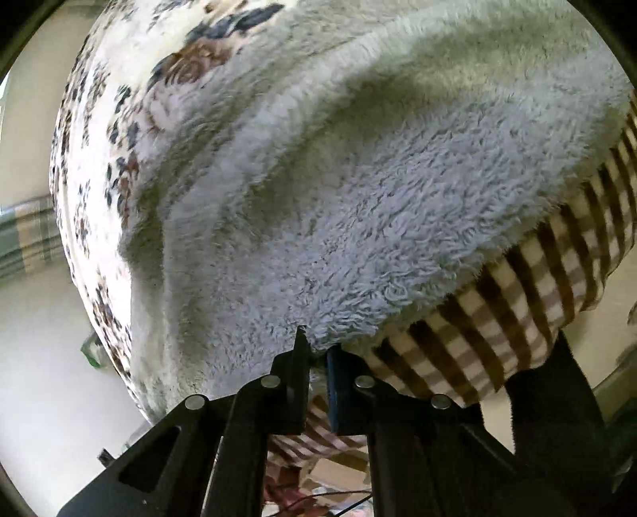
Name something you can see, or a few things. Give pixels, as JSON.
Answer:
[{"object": "pants", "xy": [338, 199]}, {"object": "plaid cloth", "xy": [28, 234]}]

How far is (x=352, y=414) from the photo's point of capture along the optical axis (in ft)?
0.226
